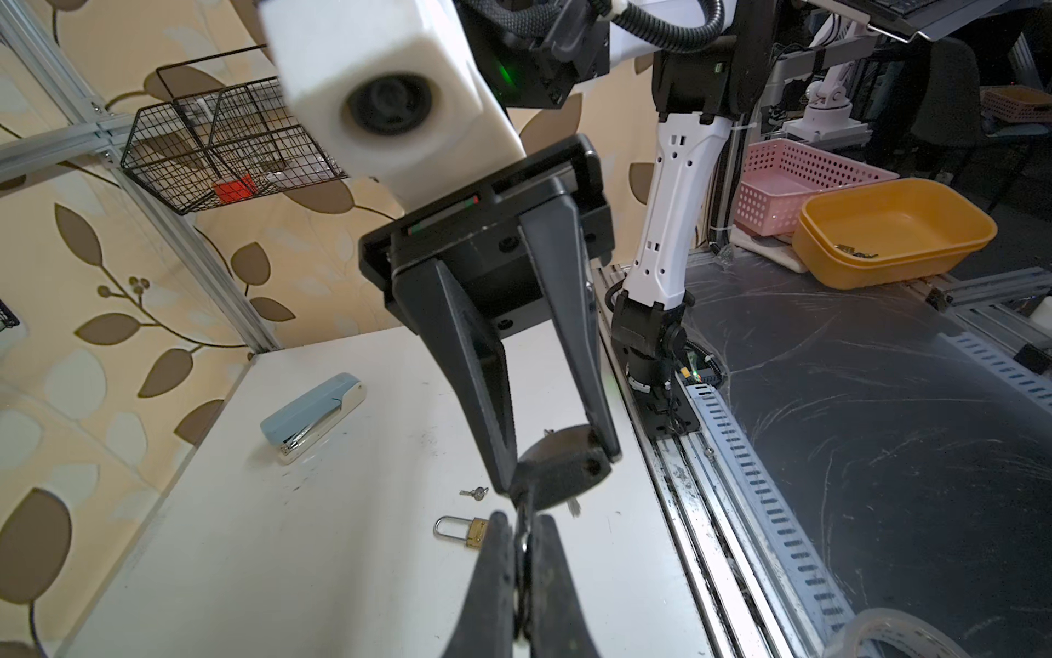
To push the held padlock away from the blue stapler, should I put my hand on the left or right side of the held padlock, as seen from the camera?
left
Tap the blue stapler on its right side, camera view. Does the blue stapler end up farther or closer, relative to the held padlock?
farther
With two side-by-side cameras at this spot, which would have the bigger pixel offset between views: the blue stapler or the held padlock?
the held padlock
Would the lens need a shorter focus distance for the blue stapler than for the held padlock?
no
